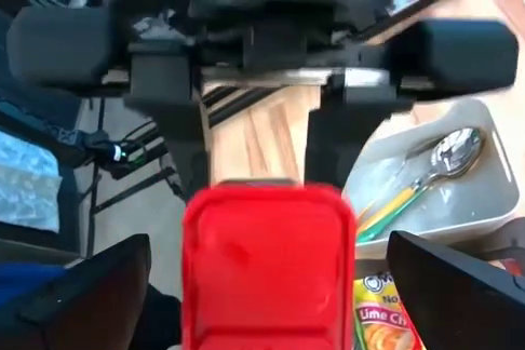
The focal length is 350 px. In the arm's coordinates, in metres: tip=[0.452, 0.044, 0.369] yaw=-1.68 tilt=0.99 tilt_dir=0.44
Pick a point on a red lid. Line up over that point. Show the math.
Red lid: pixel (269, 233)
Where the gripper would land: (277, 250)
Offset right in the image ~ 0.009 m (measured in the arm's xy plane; from this camera angle, the point appears left of the landing spot)
Offset up in the image ~ -0.001 m
Image right, in the arm's axes = (cos(yaw), sin(yaw)) = (cos(-1.68), sin(-1.68)) = (-0.109, -0.994)
Image up, in the arm's axes = (-sin(yaw), cos(yaw)) = (0.994, -0.109)
Move = offset right * image right + offset up * image up = 0.009 * (-0.109, -0.994) + (-0.001) * (0.994, -0.109) = (-0.002, -0.009) m
Target = tip + move = (0.452, 0.044) + (-0.002, -0.009) = (0.450, 0.035) m
Length of the move = sqrt((-0.002)**2 + (-0.009)**2) = 0.009 m
Lined up before moving (within 0.02 m)? 0.009 < 0.02, so yes
